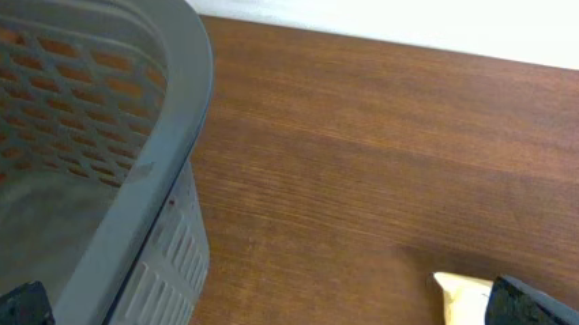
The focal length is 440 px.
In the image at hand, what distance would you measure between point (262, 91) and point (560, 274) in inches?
13.91

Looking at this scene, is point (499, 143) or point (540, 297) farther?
point (499, 143)

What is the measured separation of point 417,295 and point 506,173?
0.162 meters

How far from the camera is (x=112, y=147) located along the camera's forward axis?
360 millimetres

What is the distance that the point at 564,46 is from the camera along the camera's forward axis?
49.4cm

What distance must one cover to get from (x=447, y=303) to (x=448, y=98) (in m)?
0.230

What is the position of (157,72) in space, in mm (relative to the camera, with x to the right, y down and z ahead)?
(-70, -47, 229)

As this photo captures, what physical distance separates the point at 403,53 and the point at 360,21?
66 mm

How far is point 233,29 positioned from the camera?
57.1cm

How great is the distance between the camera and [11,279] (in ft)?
1.339

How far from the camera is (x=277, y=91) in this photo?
522mm

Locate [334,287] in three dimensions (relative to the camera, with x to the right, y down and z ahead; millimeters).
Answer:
(41, 116, 416)

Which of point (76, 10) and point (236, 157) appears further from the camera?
point (236, 157)

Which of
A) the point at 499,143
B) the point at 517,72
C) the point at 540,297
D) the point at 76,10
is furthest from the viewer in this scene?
the point at 517,72

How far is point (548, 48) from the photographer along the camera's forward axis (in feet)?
1.646

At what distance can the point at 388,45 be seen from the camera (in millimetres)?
547

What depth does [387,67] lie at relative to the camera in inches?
20.91

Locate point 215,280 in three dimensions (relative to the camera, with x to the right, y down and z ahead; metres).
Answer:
(-0.071, 0.113, 0.423)

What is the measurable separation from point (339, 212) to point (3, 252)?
33.2 cm

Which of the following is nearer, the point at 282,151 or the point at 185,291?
the point at 185,291

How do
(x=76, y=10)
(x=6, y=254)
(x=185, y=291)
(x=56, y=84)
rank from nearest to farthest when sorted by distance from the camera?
(x=76, y=10) → (x=56, y=84) → (x=185, y=291) → (x=6, y=254)

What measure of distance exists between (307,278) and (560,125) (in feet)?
1.049

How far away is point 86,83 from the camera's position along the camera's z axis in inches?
10.95
